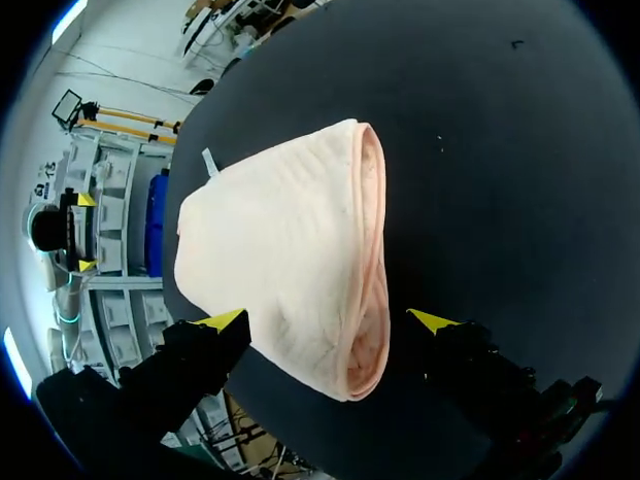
**Question:** What's the camera's distance to the spot at (165,135), in centimeters? Leave out the unit.
**Answer:** 142.1

**Question:** What's the camera's distance to the towel seen at (303,262), in centimeters? Leave out the unit.
**Answer:** 14.0

**Question:** What's the camera's distance to the spot at (347,423), in centimeters? Leave out the unit.
**Answer:** 15.0

